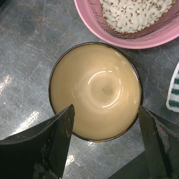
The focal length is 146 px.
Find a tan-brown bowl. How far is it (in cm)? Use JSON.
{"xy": [95, 91], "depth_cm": 24.5}
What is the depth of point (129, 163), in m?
0.25
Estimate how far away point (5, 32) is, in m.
0.29
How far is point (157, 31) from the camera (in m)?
0.21
